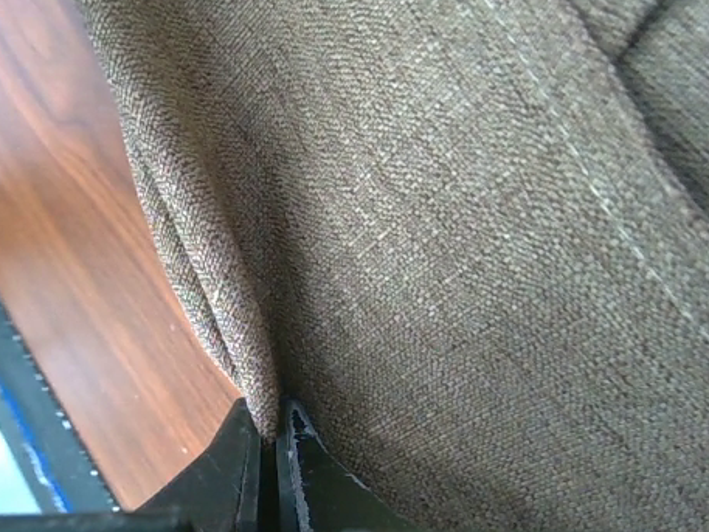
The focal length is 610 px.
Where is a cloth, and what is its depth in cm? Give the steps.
Pixel: (425, 225)
Edges: (253, 408), (655, 147)
Apparent size = sqrt((655 - 253)**2 + (408 - 147)**2) = 479 px
True size ~ 8.3 cm
Distance from the camera = focal length * true size / apparent size = 610 * 8.3 / 479 = 10.6 cm
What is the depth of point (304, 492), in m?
0.09
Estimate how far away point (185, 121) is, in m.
0.14
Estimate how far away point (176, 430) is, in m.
0.23
